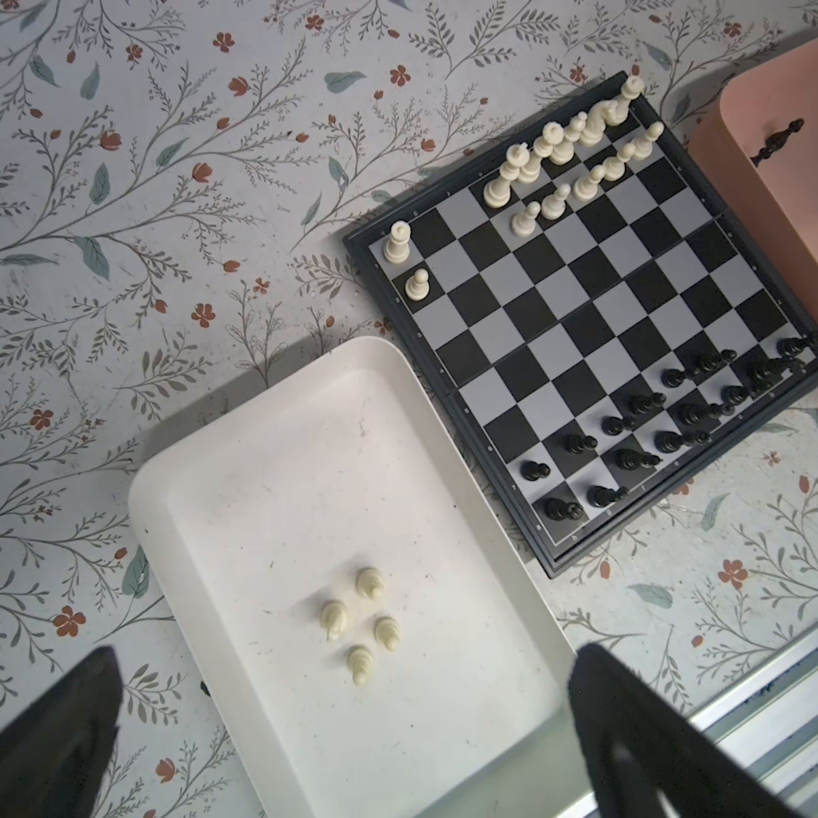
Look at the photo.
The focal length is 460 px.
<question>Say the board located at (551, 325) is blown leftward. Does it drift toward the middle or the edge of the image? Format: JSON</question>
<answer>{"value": "the middle"}</answer>
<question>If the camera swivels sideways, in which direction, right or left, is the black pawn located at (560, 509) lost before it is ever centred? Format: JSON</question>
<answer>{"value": "left"}</answer>
